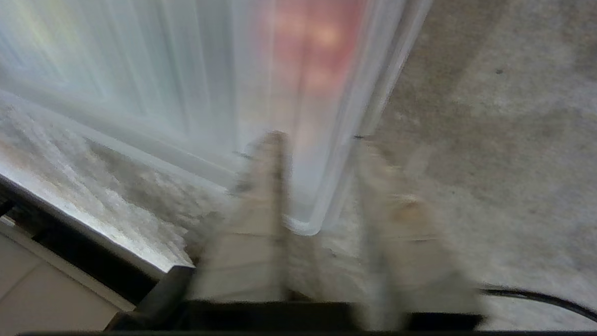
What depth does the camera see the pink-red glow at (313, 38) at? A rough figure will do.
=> 20 centimeters
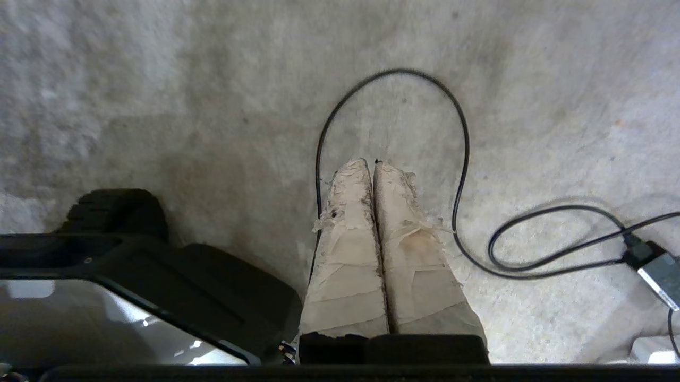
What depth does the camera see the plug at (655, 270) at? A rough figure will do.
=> 48 centimeters
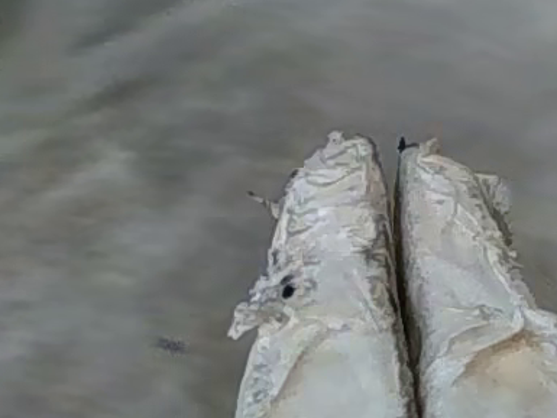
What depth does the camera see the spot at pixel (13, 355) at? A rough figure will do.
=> 83 centimeters
